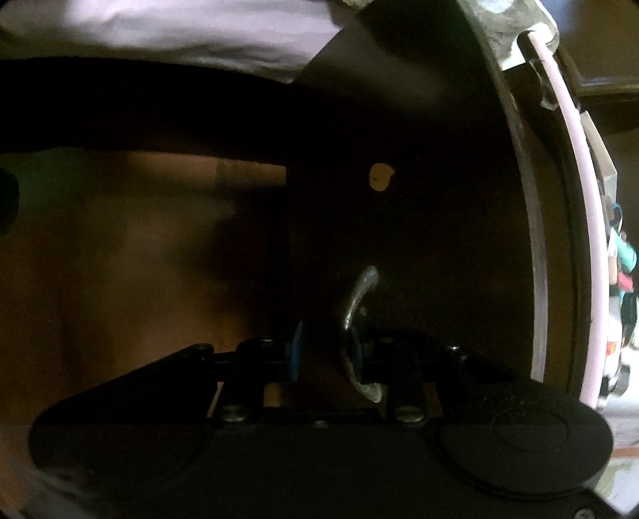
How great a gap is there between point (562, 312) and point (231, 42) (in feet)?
1.213

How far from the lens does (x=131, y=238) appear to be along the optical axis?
0.380m

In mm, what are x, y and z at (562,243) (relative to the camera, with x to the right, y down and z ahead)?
(185, -15, 175)

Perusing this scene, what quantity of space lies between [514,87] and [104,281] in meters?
0.555

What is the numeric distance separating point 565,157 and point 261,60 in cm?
29.3

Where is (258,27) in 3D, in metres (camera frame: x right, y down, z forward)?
(-0.061, -0.223, 0.212)

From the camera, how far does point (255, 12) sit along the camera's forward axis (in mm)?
199

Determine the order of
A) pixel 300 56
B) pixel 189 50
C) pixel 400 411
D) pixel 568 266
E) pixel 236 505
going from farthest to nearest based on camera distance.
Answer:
pixel 300 56 → pixel 189 50 → pixel 568 266 → pixel 400 411 → pixel 236 505

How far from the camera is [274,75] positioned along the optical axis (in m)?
0.277

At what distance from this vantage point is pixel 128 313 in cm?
37.0

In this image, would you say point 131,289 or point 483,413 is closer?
point 483,413

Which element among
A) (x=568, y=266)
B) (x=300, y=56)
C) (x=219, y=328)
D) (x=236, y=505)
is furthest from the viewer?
(x=219, y=328)

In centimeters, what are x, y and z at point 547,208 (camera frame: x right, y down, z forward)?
(17.9, -4.2, 18.4)

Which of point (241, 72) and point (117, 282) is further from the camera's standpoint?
point (117, 282)

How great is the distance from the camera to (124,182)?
1.225 feet

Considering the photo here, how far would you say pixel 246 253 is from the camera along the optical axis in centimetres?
48.7

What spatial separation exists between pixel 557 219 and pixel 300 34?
0.292 metres

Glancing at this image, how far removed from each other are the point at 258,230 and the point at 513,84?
0.432m

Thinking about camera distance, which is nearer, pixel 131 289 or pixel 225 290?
pixel 131 289

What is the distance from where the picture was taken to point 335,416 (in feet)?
0.206

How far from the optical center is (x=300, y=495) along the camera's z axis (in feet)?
0.118

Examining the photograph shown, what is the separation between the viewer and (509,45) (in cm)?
23.7

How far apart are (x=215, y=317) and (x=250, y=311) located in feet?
0.200
